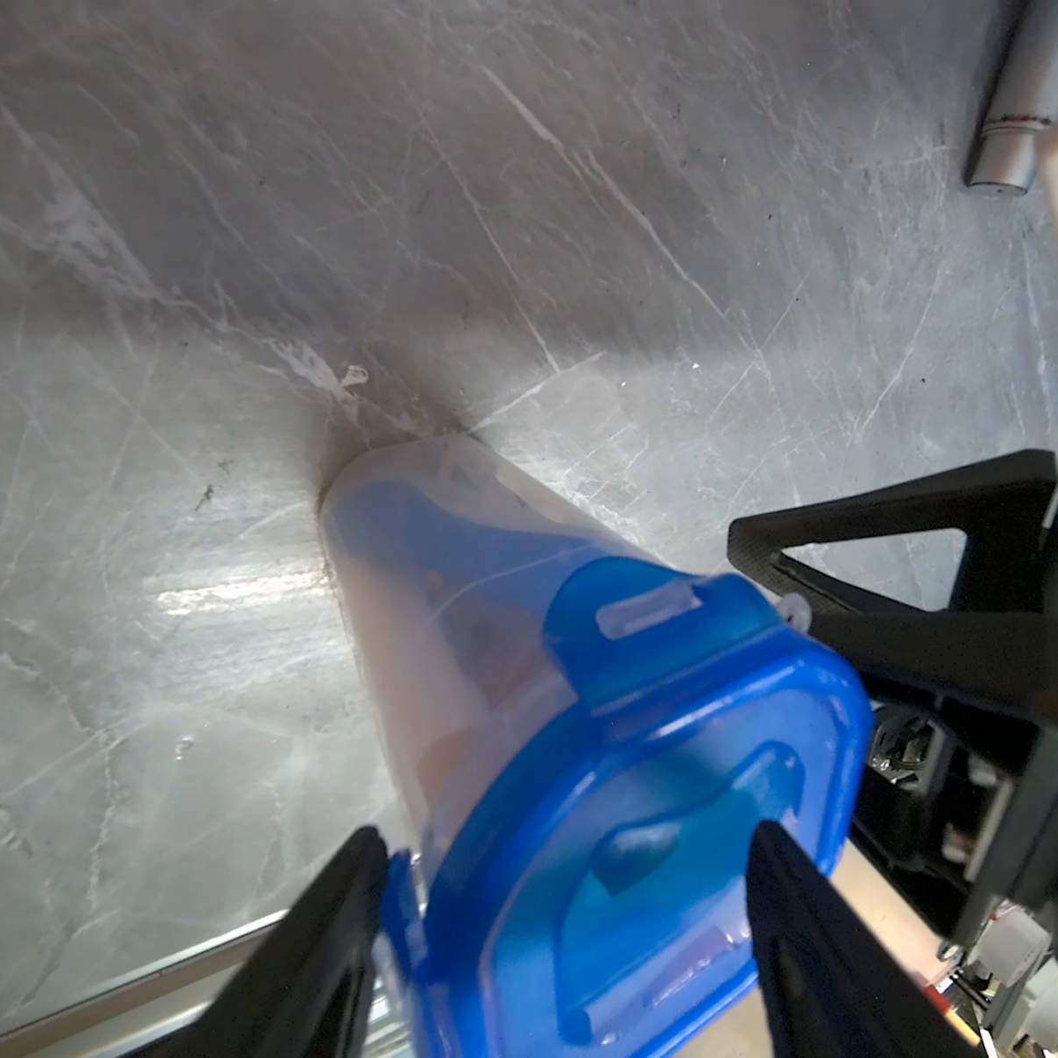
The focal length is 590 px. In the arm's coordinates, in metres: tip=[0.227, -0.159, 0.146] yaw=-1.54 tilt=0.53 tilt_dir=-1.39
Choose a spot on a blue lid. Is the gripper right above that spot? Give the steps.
Blue lid: pixel (576, 945)
Where the gripper would land: (572, 855)
Error right in the picture ~ -0.004 m
Error up in the picture ~ -0.006 m
Picture right, in the arm's axes = (cos(yaw), sin(yaw)) = (cos(-1.54), sin(-1.54)) = (0.031, -1.000)
Picture up, in the arm's axes = (-sin(yaw), cos(yaw)) = (1.000, 0.031)
Move = error right * picture right + error up * picture up = -0.004 * (0.031, -1.000) + (-0.006) * (1.000, 0.031) = (-0.006, 0.004) m
Target = tip + move = (0.227, -0.159) + (-0.006, 0.004) = (0.221, -0.155) m
Distance to move = sqrt((-0.006)**2 + 0.004**2) = 0.007 m
Lined up (within 0.02 m)? 0.007 < 0.02, so yes
